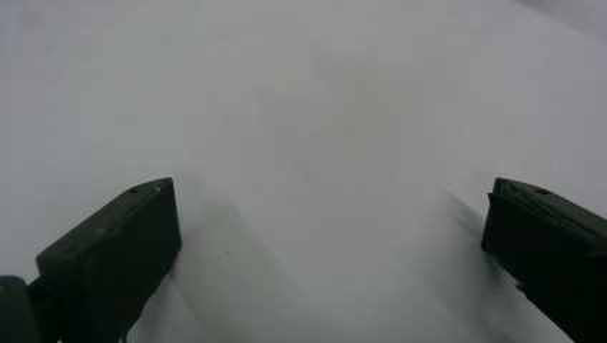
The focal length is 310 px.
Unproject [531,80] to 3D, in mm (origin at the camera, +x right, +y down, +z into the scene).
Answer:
(92, -37, 125)

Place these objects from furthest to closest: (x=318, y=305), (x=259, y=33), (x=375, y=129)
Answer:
(x=259, y=33), (x=375, y=129), (x=318, y=305)

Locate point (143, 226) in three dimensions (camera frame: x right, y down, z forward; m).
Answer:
(-0.036, 0.012, 0.069)

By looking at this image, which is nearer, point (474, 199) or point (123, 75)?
point (474, 199)

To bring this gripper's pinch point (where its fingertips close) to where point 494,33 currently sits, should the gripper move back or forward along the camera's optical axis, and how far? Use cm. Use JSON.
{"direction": "forward", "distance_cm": 2.4}

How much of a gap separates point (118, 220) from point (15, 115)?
0.096 m

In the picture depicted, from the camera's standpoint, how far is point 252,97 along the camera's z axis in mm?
121

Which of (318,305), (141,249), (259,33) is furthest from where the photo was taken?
(259,33)

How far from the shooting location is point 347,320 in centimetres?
8.7

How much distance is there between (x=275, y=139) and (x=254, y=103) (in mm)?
18

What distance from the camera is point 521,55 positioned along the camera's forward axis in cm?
13.1

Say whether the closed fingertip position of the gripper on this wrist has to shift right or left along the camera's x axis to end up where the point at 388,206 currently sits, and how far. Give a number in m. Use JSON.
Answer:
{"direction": "right", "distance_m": 0.019}

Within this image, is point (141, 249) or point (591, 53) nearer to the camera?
point (141, 249)

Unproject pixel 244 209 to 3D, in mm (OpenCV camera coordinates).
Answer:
(-19, 12, 101)

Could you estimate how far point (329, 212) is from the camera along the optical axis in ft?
0.331

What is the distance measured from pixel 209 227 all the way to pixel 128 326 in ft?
0.125

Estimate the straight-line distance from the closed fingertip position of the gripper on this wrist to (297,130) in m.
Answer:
0.024

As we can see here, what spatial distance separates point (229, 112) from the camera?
0.118 metres

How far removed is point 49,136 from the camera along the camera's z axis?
11.4cm

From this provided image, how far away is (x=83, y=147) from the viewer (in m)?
0.111

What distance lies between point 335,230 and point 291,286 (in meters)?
0.022

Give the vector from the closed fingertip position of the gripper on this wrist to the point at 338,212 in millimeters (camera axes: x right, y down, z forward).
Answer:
(3, 7, -12)

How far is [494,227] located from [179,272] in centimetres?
8.9

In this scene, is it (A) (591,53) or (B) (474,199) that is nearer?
(B) (474,199)

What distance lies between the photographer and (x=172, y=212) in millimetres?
81

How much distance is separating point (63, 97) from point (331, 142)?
0.348 feet

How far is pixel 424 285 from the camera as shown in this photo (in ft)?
0.298
